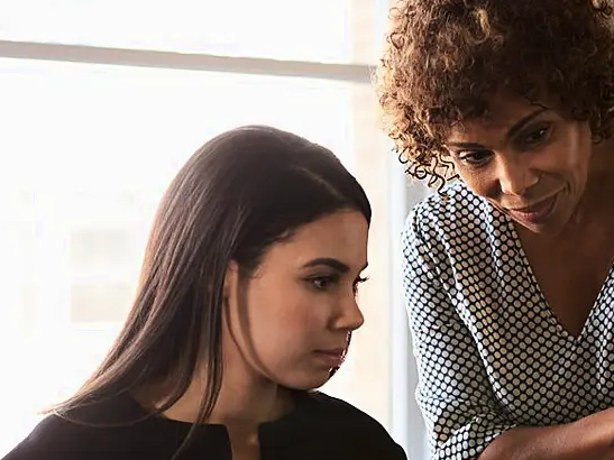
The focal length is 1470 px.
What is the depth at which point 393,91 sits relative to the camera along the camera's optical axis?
1897mm

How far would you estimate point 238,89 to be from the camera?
3576 millimetres

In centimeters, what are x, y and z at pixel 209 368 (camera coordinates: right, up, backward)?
(-11, -16, -169)

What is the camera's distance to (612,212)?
198 cm

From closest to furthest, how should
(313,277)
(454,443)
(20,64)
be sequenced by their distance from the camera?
(313,277)
(454,443)
(20,64)

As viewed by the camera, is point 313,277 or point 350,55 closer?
point 313,277

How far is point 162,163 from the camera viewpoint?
348cm

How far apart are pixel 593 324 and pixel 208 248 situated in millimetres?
575

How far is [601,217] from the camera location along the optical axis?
1.99m

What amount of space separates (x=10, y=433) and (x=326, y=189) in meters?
1.78

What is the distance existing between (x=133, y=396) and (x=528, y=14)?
660 millimetres

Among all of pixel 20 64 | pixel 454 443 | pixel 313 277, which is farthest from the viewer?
pixel 20 64

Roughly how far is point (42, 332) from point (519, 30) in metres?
1.83

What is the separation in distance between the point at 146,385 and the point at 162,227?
183mm

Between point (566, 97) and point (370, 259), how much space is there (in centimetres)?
195

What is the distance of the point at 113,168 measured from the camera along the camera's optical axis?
3418mm

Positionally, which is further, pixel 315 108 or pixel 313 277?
pixel 315 108

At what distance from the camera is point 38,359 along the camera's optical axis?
333 centimetres

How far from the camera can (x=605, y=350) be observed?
1.93m

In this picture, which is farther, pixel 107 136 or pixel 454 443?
pixel 107 136

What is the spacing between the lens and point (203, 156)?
1706mm

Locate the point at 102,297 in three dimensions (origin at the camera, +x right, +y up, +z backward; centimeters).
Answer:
(-47, -16, -341)

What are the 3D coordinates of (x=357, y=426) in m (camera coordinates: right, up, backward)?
(0.07, -0.26, -1.91)
